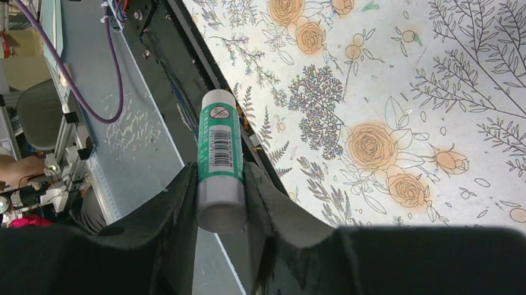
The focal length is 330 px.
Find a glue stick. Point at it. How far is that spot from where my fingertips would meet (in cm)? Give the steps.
Where the fingertips would meet: pixel (221, 168), depth ~ 14.9 cm
Glue stick: pixel (221, 213), depth ~ 11.8 cm
Ahead = object depth - fingertip depth = 11.8 - 14.9 = -3.1 cm
Right of the fingertips ~ 0.0 cm
Down from the fingertips ~ 1.2 cm
Distance = sqrt(ahead**2 + right**2 + down**2) = sqrt((-3.1)**2 + 0.0**2 + 1.2**2) = 3.3 cm
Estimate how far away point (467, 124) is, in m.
0.212
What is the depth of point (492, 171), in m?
0.206
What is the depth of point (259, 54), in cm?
33.3
